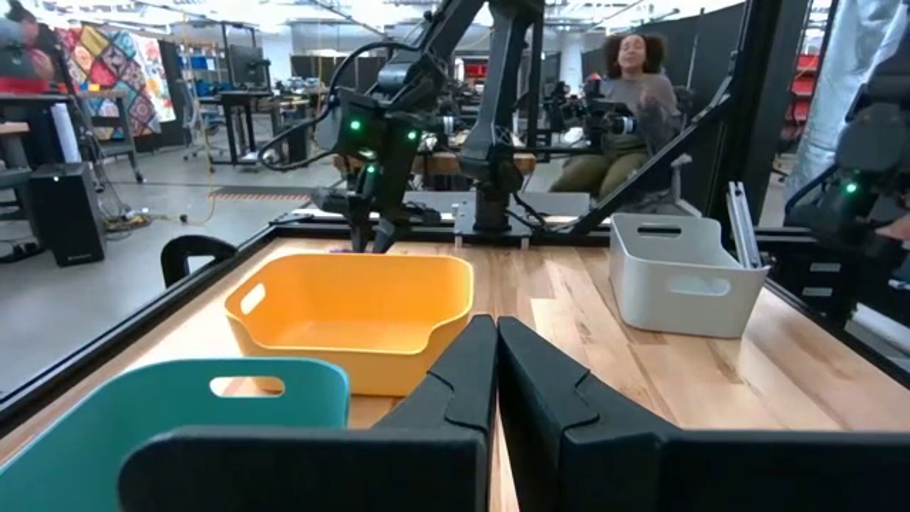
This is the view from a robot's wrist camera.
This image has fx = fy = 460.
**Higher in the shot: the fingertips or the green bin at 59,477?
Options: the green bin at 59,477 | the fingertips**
the fingertips

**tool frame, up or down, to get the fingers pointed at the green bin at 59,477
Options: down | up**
down

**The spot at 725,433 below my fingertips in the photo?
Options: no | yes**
yes

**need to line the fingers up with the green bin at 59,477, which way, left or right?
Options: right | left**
left

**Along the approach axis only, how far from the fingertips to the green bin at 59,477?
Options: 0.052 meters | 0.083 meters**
0.083 meters

